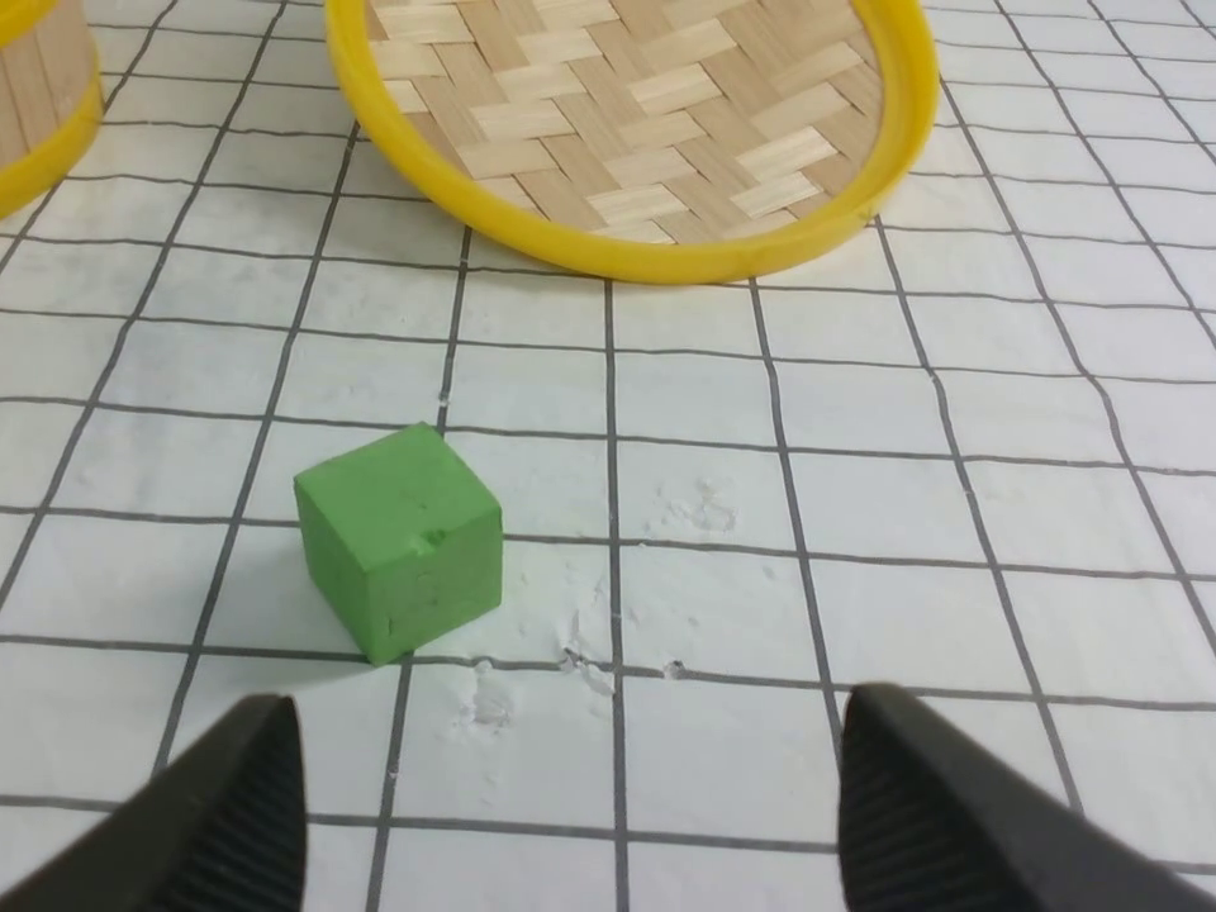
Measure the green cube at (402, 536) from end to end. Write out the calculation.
True size ≈ 4.7 cm
Edges: (356, 449), (452, 629)
Size in pixels = √((452 − 356)² + (629 − 449)²) = 204 px
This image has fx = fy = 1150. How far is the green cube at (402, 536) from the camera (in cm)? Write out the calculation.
Depth = focal length × true size / size in pixels = 1150 × 4.7 / 204 = 26.5 cm
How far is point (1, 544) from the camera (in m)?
0.284
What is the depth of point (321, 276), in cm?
37.3
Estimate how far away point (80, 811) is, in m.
0.232
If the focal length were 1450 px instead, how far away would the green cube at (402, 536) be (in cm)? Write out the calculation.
Depth = focal length × true size / size in pixels = 1450 × 4.7 / 204 = 33.4 cm
